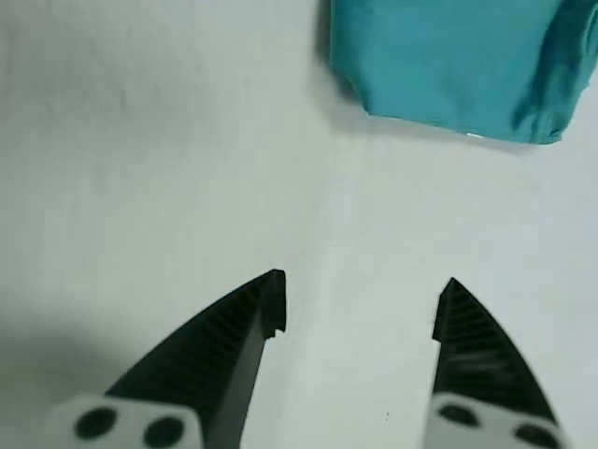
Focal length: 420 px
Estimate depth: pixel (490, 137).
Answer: Approximately 0.259 metres
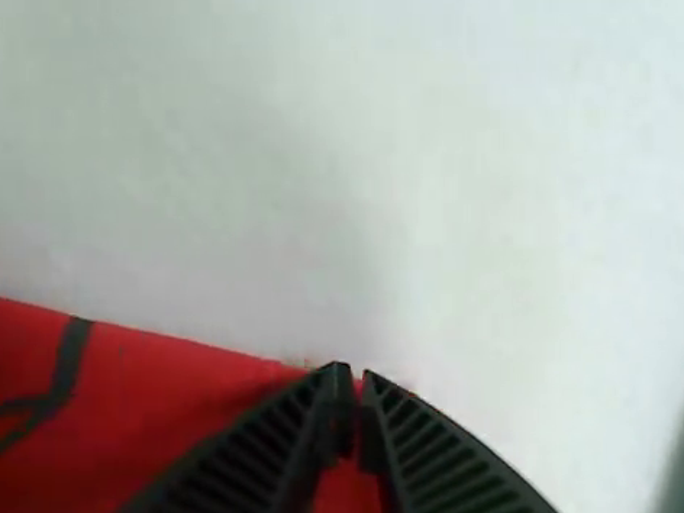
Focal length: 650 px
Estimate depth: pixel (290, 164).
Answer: Approximately 0.123 metres
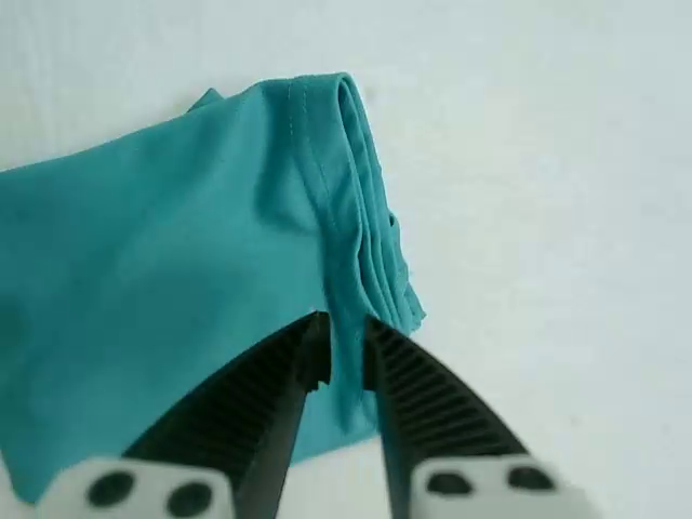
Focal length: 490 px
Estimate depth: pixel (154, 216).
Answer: Approximately 0.188 metres
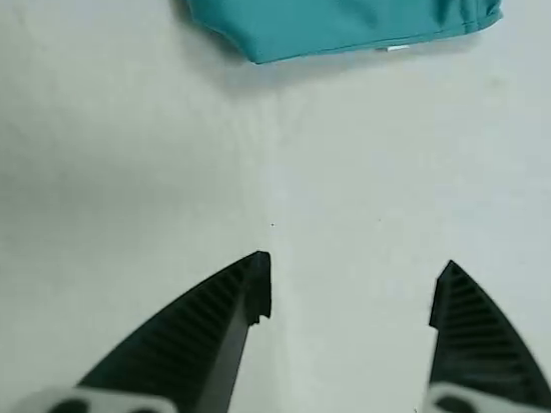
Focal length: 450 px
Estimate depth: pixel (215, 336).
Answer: Approximately 0.099 metres
